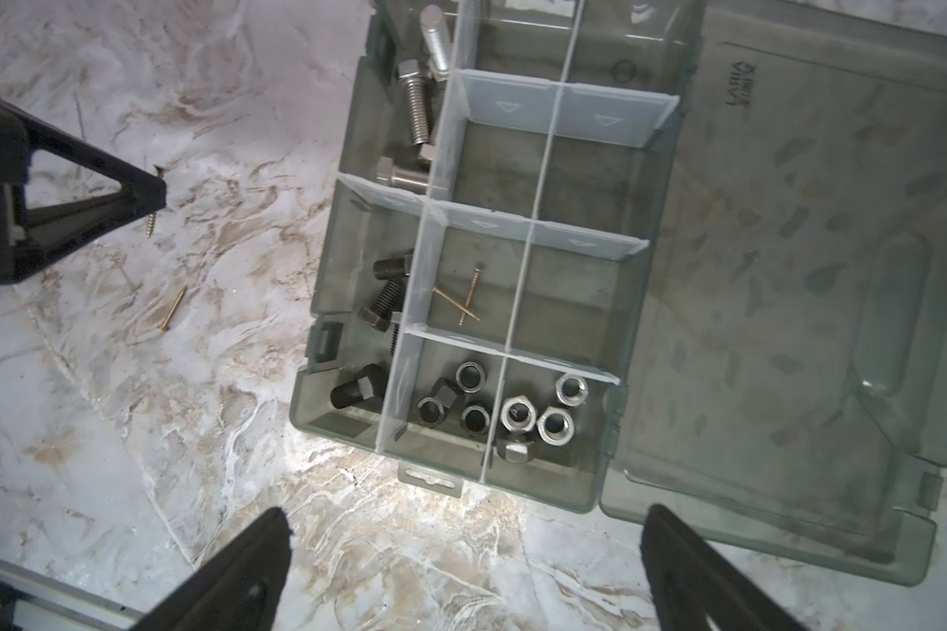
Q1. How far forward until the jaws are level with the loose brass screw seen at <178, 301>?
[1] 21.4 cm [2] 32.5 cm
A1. 1

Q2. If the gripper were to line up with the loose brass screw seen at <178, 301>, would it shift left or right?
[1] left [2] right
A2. 1

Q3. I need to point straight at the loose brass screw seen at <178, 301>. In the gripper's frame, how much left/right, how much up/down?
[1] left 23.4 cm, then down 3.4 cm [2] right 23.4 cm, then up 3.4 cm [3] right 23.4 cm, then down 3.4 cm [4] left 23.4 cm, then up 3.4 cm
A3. 1

